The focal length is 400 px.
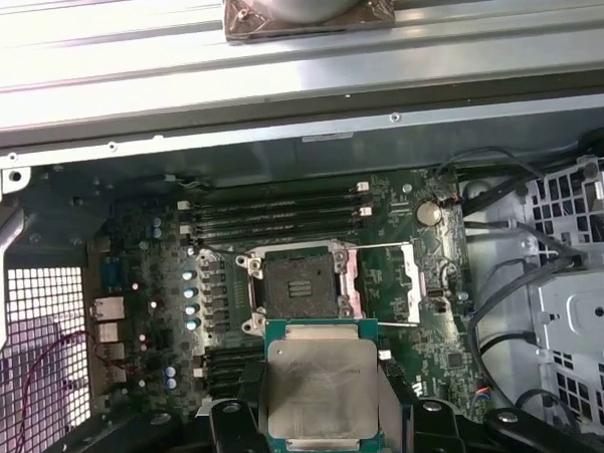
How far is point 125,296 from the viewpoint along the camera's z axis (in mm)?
312

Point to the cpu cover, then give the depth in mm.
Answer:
(386, 280), 333 mm

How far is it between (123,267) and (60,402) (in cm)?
11.2

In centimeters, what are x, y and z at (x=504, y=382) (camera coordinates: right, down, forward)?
(17.3, 13.3, 33.9)

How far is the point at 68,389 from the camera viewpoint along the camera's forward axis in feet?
0.882

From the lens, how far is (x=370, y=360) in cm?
15.5

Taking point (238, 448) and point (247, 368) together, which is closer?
point (238, 448)

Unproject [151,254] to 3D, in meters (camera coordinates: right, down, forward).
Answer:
(-0.128, 0.024, 0.337)

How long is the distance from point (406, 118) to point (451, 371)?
230 mm

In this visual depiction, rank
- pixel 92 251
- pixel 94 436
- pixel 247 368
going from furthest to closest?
pixel 92 251, pixel 94 436, pixel 247 368

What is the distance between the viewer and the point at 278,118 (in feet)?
0.632

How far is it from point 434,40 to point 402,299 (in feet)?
0.672

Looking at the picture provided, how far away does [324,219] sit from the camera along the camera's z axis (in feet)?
1.102

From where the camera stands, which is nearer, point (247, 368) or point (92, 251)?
point (247, 368)

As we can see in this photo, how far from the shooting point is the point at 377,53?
197mm

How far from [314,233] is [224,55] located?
0.565 feet

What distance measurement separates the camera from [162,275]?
1.100 ft

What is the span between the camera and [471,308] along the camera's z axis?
12.71 inches
